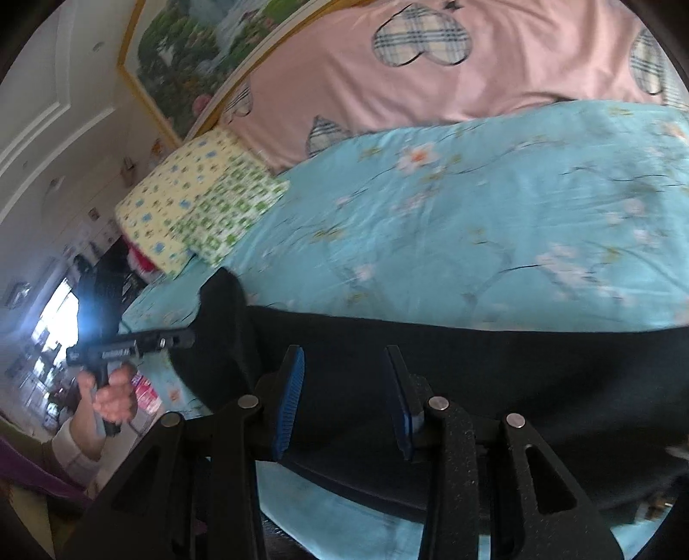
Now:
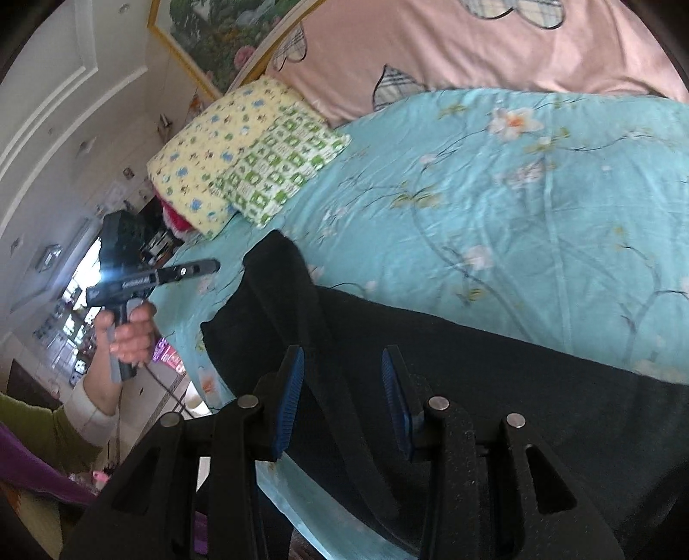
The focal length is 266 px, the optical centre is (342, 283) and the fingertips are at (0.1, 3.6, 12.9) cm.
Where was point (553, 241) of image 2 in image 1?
[419, 251]
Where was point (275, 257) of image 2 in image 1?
[223, 289]
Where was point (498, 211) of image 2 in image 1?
[385, 236]
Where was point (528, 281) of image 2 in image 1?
[394, 282]
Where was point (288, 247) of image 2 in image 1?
[233, 280]
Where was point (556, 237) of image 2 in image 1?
[423, 247]
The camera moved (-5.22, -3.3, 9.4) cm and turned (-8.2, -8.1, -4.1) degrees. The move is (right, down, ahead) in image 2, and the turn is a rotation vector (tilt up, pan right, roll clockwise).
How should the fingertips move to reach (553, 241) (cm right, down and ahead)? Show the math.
In image 1: (419, 251)
Lens distortion: too large to triangulate
Depth by eye ≈ 17.5 cm
Right of the camera ≈ 18.4 cm
Down from the camera ≈ -3.7 cm
From the fingertips = (right, down, depth) − fingertips = (18.4, -3.7, 17.5) − (0.1, 3.6, 12.9) = (18.3, -7.3, 4.6) cm
Would closing now pinch that exact spot? no
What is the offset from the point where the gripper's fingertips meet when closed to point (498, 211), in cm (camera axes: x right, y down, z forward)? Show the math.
In image 1: (385, 236)
Lens distortion: too large to triangulate
Depth by eye ≈ 24.3 cm
Right of the camera ≈ 16.9 cm
Down from the camera ≈ -7.8 cm
From the fingertips = (right, down, depth) − fingertips = (16.9, -7.8, 24.3) − (0.1, 3.6, 12.9) = (16.8, -11.4, 11.4) cm
Would closing now pinch that exact spot? no
